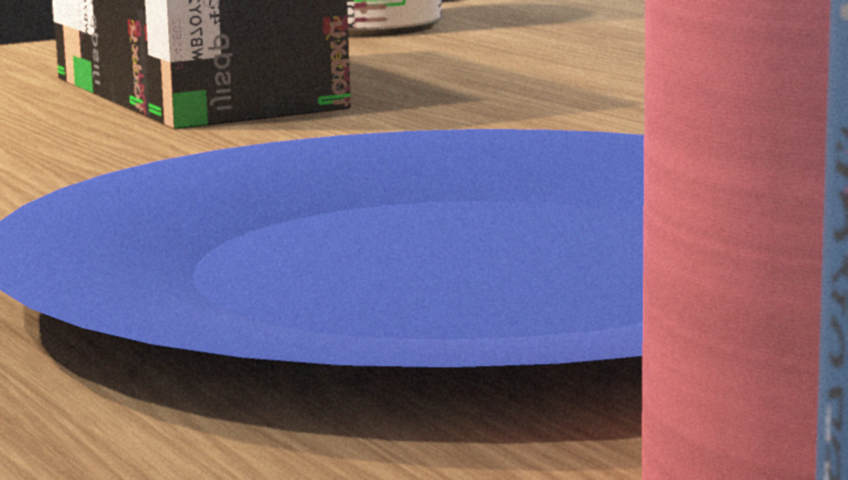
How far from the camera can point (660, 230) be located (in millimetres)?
284

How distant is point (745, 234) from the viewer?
0.27m

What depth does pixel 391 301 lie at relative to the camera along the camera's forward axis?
412 millimetres

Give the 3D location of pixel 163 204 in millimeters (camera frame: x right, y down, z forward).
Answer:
(-66, -9, 478)

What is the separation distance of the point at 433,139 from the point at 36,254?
0.493 feet

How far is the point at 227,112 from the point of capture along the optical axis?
0.64m

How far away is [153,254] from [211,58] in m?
0.20

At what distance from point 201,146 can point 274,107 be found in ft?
0.17

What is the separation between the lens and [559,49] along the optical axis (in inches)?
31.15

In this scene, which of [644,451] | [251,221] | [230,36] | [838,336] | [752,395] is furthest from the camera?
[230,36]

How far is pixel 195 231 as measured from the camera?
46.7 centimetres

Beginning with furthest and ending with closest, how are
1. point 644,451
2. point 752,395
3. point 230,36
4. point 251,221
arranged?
point 230,36 > point 251,221 > point 644,451 > point 752,395

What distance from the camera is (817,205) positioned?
10.13 inches

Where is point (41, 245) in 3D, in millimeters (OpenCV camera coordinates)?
(-88, 1, 431)

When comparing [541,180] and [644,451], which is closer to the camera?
[644,451]

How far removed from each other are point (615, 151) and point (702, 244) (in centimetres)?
25.0

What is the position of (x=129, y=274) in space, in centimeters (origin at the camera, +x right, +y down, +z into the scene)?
(-6.5, 0.8, 41.7)

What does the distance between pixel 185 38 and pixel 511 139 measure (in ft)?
0.48

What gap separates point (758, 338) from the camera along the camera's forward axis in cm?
26.7

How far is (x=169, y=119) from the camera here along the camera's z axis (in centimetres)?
63.6

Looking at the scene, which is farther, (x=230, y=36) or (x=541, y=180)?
(x=230, y=36)

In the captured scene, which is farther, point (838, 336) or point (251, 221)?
point (251, 221)

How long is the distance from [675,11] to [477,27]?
1.949ft
